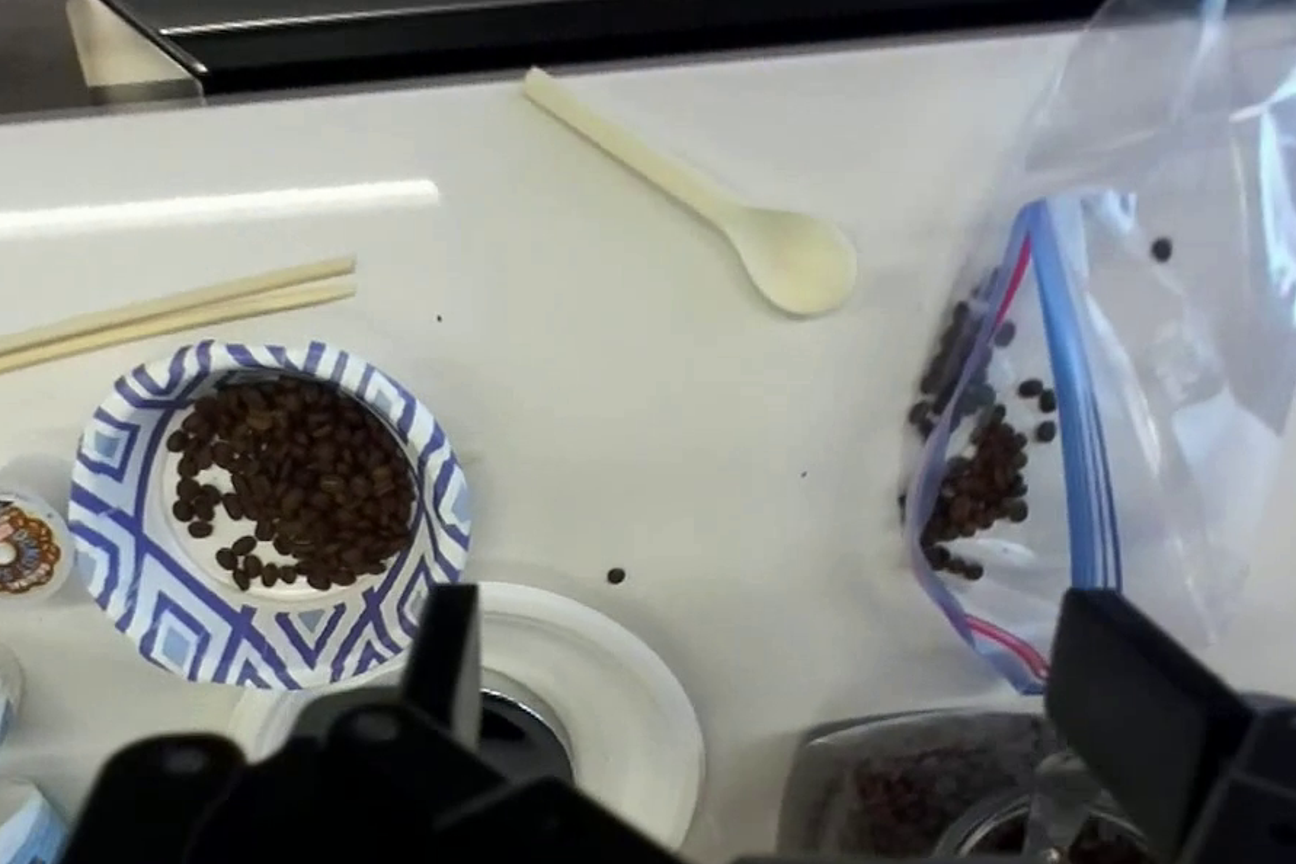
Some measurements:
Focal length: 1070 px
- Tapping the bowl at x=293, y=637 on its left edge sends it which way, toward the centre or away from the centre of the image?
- toward the centre
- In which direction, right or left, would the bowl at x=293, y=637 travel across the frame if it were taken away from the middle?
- left
